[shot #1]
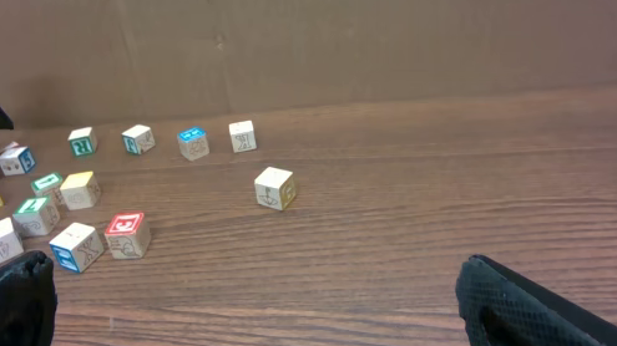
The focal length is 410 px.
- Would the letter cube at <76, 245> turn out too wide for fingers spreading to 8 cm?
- No.
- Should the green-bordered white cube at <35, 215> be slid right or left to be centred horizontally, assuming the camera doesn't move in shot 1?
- Right.
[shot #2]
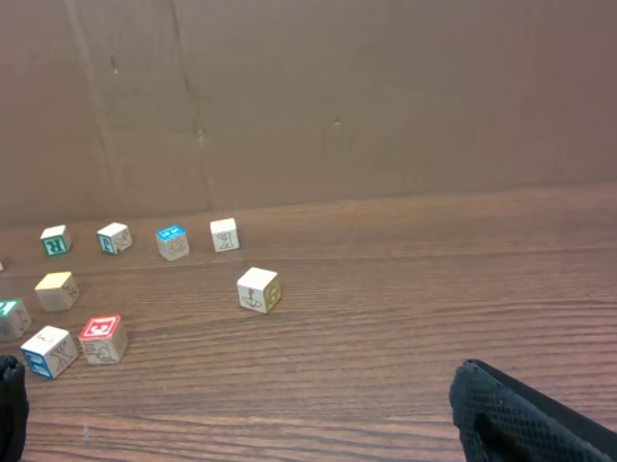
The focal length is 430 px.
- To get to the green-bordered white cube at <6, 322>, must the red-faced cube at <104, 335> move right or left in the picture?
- Left.
